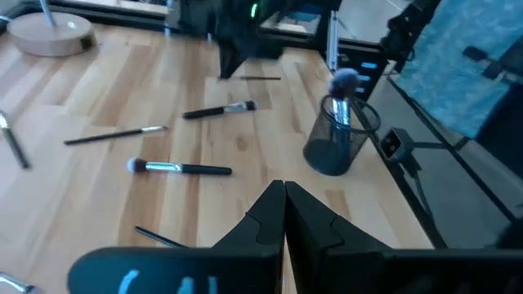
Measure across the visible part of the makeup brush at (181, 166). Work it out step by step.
Actual size: about 13.6 cm
Edge pixels: (127, 165), (228, 167)
Apparent size = sqrt((228 - 127)^2 + (167 - 165)^2) = 101 px
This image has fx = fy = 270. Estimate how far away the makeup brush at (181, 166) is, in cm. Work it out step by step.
Distance = focal length * actual size / apparent size = 270 * 13.6 / 101 = 36.4 cm
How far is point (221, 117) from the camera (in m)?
0.476
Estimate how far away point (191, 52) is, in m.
0.626
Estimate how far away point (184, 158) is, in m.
0.391
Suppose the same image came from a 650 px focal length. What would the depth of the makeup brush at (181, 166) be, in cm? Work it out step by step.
Distance = focal length * actual size / apparent size = 650 * 13.6 / 101 = 87.5 cm
